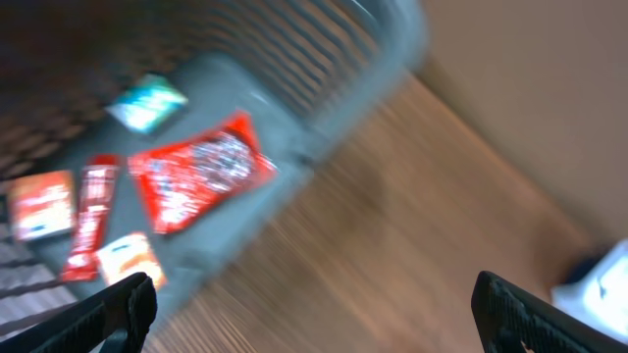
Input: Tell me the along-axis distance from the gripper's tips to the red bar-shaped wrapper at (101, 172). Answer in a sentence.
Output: In the gripper's forward direction, the gap from the tips to the red bar-shaped wrapper at (101, 172) measures 29.2 cm.
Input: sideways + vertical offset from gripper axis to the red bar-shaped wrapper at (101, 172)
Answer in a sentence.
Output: To center the red bar-shaped wrapper at (101, 172) on the tool axis, the gripper moves 27.1 cm to the left and 9.9 cm down.
